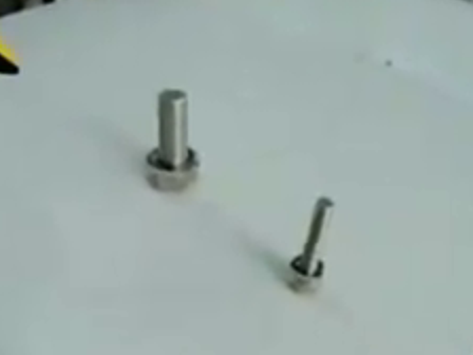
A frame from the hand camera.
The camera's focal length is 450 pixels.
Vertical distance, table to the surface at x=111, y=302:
0 mm.
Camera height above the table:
198 mm.
